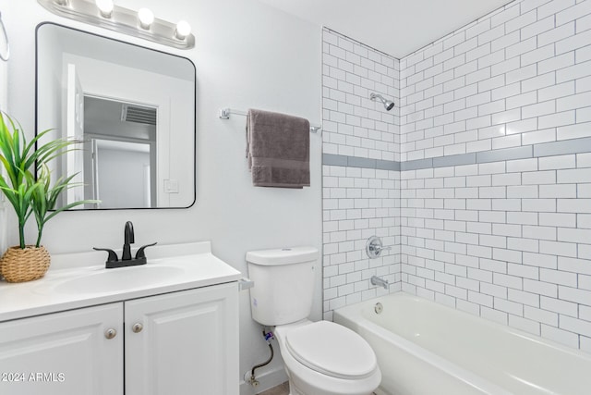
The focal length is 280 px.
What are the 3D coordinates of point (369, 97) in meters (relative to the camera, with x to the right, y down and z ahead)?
(0.62, -0.83, 2.30)

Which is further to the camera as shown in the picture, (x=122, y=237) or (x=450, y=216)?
(x=450, y=216)

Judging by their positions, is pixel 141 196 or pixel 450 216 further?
pixel 450 216

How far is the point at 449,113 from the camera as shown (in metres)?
2.14

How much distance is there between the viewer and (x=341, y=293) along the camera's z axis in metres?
2.13

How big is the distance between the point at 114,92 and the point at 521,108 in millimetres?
2364

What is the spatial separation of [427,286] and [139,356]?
2.12m

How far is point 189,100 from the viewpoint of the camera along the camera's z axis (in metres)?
1.55

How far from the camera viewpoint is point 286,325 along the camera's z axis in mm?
1652

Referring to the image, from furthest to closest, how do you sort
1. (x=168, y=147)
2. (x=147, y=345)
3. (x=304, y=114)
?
(x=304, y=114) > (x=168, y=147) > (x=147, y=345)

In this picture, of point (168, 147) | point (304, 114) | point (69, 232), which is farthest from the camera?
point (304, 114)

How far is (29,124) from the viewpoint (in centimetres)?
121

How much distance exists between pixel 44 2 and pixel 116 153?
70cm

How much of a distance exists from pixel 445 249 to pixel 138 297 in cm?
210

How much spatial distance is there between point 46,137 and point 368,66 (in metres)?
2.21

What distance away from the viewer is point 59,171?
1.27 meters

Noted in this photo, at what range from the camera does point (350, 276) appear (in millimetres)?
2180

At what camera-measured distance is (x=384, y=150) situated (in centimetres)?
242

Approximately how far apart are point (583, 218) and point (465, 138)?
83cm

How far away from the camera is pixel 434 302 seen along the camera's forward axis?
2.22m

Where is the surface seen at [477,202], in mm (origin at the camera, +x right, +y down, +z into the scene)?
(1296, 33, 1955)

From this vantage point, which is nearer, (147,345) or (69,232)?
(147,345)

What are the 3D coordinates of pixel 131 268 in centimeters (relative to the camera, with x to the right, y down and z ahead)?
(-76, 33, 128)
